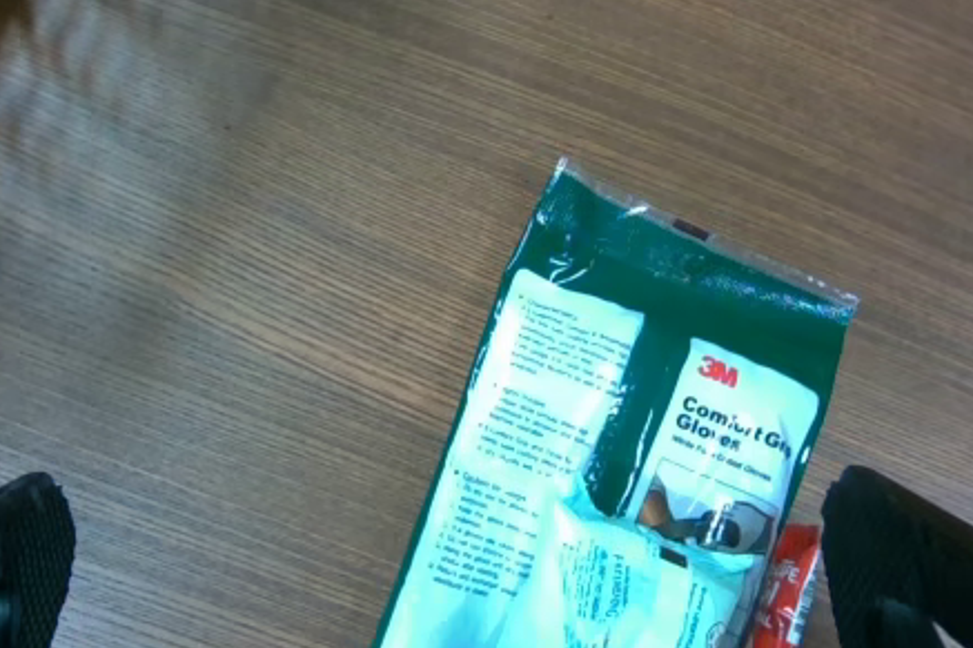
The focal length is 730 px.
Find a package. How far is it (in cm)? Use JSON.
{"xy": [662, 346], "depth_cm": 27.2}
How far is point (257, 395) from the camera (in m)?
0.270
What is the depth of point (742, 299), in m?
0.282
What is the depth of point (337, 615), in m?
0.259
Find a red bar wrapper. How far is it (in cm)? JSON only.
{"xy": [787, 600], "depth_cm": 24.5}
